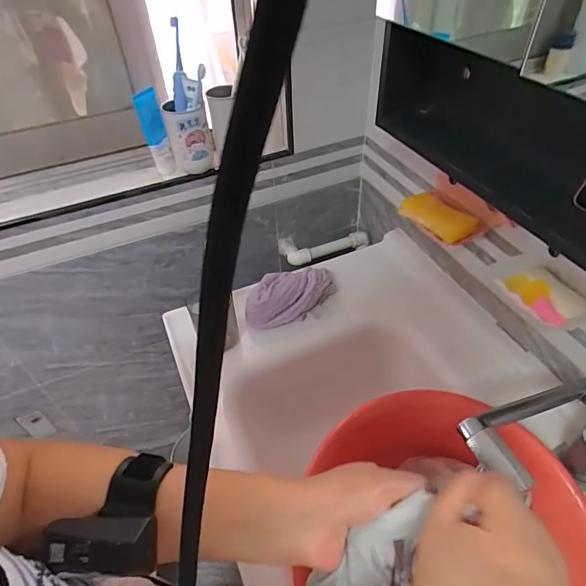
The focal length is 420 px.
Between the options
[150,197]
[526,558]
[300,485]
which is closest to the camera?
[526,558]

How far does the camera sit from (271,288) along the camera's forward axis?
0.73m

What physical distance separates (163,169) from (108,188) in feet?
0.39

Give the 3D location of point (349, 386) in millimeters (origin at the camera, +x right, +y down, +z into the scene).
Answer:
(100, 165, 735)

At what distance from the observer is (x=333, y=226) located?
108.6 cm

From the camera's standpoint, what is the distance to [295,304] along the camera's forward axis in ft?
2.40

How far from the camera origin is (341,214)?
3.510 ft

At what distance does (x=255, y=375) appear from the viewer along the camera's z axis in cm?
72.5

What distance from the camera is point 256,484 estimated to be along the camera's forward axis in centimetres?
29.3

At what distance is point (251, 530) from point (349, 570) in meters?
0.08

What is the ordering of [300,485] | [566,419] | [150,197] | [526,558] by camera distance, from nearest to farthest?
1. [526,558]
2. [300,485]
3. [566,419]
4. [150,197]

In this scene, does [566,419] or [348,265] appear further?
[348,265]

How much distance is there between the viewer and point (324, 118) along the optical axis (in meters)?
1.00

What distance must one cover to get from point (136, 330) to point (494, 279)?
80.0cm

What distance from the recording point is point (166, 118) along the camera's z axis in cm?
80.7

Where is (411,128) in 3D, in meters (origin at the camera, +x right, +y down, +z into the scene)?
(0.201, -0.279, 0.713)

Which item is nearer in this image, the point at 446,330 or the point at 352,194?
the point at 446,330

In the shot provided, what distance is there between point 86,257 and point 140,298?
0.518ft

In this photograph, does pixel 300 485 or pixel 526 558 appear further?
pixel 300 485

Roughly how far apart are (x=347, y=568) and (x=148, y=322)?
82.0 cm

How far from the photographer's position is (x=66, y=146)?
0.86m

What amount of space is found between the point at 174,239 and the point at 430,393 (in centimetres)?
61.0

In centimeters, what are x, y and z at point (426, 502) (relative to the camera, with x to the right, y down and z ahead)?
(9.7, 15.2, 30.0)
